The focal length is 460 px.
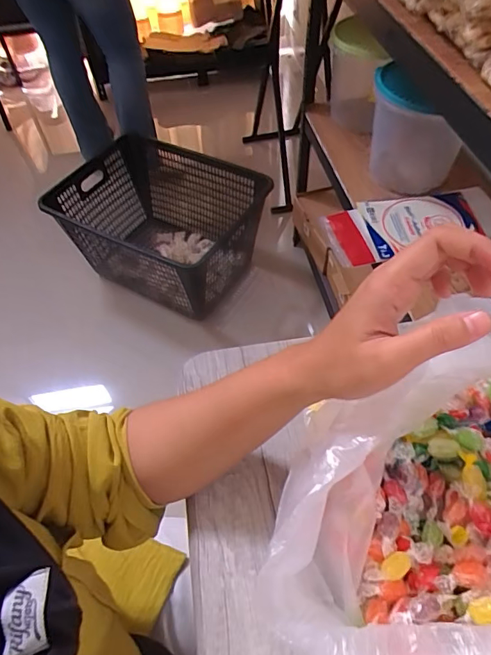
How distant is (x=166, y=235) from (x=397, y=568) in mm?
1568

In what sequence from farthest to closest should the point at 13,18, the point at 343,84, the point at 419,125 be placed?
the point at 13,18, the point at 343,84, the point at 419,125

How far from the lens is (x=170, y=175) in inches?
63.21

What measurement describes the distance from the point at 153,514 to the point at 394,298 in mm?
259

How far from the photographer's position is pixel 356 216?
987 mm

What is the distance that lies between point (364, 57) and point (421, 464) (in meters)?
1.04

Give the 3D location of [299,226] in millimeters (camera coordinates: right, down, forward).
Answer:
(171, -318, 1441)

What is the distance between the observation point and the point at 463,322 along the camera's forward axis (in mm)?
214

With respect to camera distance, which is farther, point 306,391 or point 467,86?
point 467,86

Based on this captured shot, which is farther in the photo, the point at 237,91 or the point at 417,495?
the point at 237,91

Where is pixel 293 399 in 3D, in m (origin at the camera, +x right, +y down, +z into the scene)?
(0.029, 0.043, 0.273)

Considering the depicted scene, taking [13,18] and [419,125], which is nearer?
[419,125]

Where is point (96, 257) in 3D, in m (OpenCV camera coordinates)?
(-0.464, -0.216, 1.422)

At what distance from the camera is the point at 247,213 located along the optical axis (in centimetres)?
148.0

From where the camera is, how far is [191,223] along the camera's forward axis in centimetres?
171.7

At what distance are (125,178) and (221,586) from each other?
1.52 m

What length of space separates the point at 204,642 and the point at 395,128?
985mm

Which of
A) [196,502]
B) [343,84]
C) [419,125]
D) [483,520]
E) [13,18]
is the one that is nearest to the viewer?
[483,520]

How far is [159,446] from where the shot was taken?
0.33 metres

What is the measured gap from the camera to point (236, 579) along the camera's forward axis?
32.0cm

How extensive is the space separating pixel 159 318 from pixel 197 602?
1318 millimetres

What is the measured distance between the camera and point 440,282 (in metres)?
0.27

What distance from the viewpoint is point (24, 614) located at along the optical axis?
0.657ft
